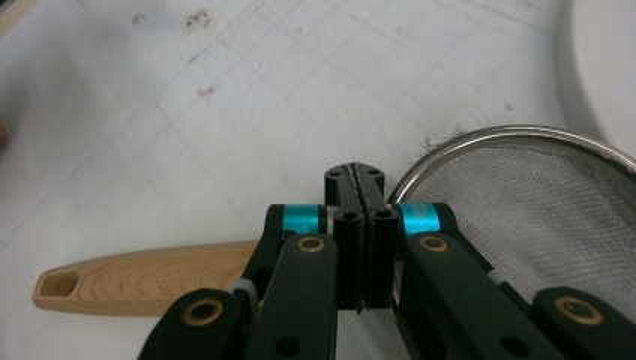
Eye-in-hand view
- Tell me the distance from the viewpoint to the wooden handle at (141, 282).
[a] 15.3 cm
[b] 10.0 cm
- b
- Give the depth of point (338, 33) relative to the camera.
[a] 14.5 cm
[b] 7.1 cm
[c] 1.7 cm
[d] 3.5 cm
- a
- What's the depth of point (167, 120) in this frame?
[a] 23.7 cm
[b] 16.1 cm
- b
